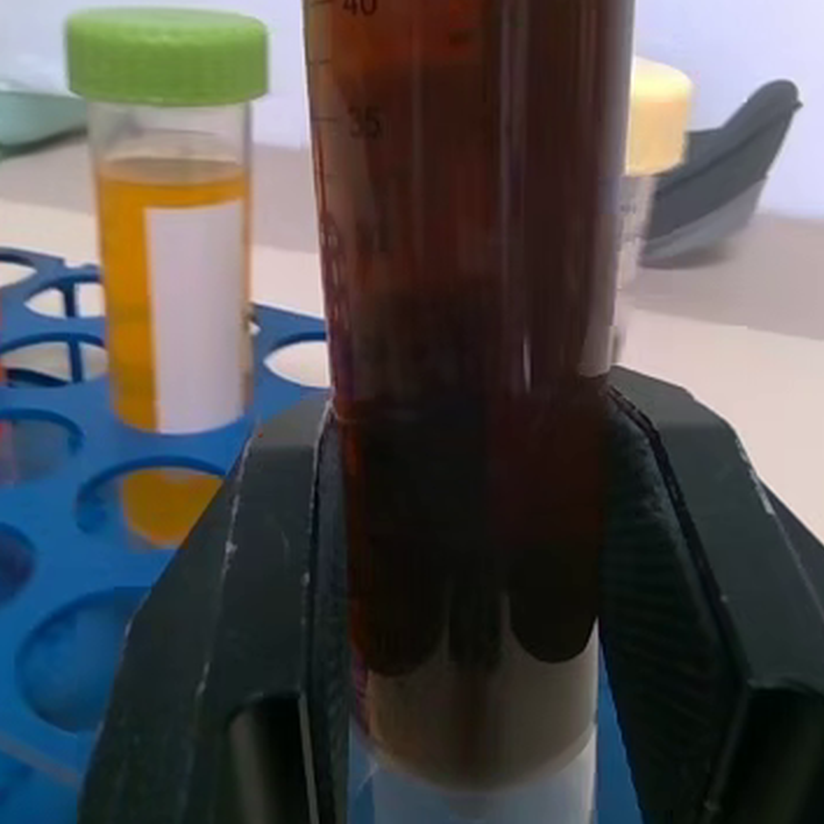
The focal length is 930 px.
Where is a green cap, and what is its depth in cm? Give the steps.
Pixel: (159, 59)
Edge pixels: (68, 58), (266, 58)
Size in the image = 266 - 68 = 198 px
Actual size: about 3.4 cm
Distance = focal length * actual size / size in the image = 930 * 3.4 / 198 = 16.0 cm
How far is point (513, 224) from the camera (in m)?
0.072
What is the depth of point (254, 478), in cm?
7.5
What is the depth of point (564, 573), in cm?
8.4
